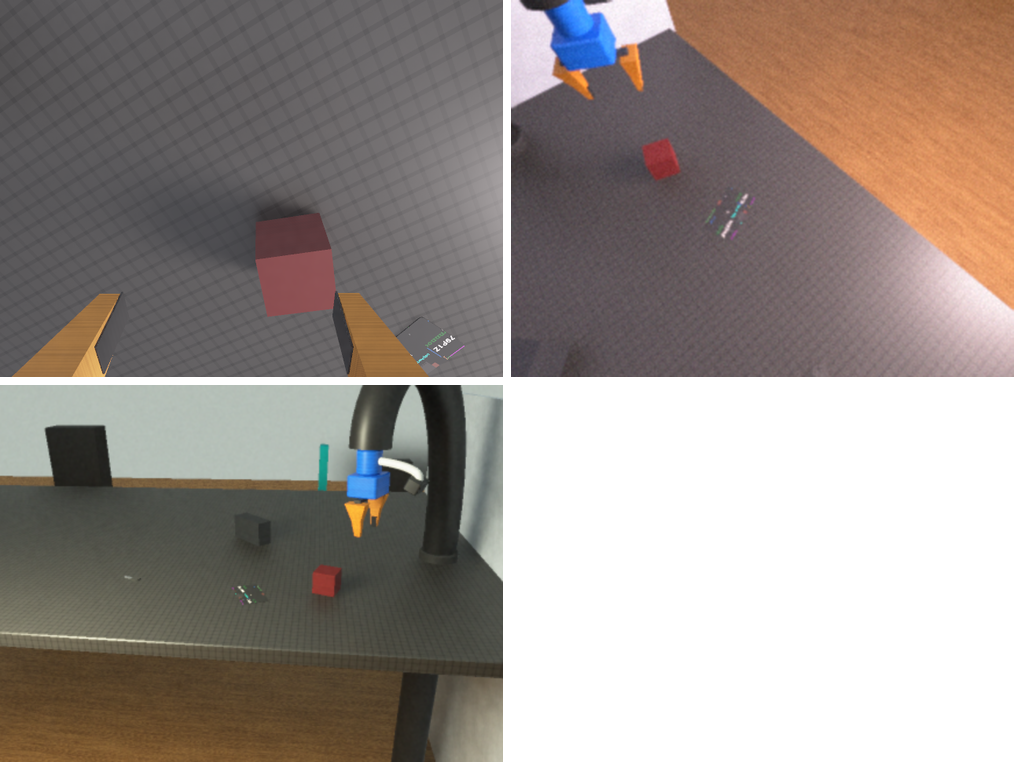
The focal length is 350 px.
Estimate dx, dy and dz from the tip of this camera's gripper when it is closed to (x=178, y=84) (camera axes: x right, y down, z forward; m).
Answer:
(-0.038, -0.103, 0.099)

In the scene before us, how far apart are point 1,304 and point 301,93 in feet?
0.967

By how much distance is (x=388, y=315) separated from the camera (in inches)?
11.27

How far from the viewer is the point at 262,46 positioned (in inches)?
8.08

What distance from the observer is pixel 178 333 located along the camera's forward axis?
29.9 cm

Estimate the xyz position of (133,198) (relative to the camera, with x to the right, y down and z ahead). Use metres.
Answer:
(-0.084, 0.008, 0.248)

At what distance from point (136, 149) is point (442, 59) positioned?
0.649 feet

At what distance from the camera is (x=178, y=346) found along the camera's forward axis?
0.306 metres

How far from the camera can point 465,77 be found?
21.0 centimetres

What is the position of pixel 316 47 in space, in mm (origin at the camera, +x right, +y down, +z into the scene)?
(38, -83, 205)

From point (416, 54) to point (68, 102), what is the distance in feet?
0.707

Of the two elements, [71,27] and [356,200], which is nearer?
[71,27]

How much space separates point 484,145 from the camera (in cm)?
22.7

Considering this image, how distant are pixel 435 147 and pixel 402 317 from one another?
0.146 metres

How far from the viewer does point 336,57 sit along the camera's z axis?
0.679 ft

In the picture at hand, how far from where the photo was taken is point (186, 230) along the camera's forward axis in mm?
257

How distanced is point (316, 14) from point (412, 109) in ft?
0.273

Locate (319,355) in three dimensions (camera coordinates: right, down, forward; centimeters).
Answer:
(6.0, 14.8, 30.7)

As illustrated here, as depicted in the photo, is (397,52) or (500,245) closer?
(397,52)

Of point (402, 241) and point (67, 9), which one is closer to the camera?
point (67, 9)

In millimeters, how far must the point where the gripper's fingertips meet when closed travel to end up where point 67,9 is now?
191

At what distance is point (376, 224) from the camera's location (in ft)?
0.827

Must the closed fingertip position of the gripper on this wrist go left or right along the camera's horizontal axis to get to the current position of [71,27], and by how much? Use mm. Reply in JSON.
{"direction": "left", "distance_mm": 97}

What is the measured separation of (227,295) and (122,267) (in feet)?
0.280
